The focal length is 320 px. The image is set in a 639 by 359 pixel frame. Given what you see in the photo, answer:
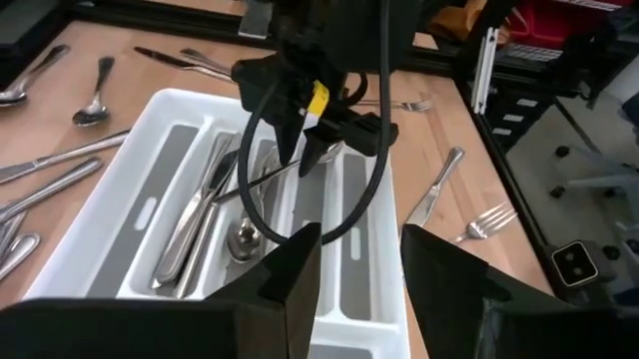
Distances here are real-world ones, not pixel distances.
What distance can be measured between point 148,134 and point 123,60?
0.211 metres

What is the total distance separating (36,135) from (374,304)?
0.450 meters

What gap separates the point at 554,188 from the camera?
1607 mm

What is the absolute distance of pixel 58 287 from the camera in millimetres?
264

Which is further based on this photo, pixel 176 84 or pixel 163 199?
pixel 176 84

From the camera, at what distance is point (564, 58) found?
0.642 metres

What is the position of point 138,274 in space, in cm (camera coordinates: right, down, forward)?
(-16.3, 8.1, 28.4)

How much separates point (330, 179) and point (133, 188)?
23.4cm

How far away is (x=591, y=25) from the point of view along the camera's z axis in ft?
1.993

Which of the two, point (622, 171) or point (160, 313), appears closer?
point (160, 313)

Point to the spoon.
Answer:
(254, 184)

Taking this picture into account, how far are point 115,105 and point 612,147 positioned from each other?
2528mm

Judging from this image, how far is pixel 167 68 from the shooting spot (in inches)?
20.44

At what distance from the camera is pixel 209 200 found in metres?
0.368

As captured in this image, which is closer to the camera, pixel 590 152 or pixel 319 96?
pixel 319 96

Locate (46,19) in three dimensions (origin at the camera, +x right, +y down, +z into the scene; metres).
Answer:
(-0.439, -0.261, 0.510)

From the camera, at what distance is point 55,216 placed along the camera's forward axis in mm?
336

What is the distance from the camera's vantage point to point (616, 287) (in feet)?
4.335
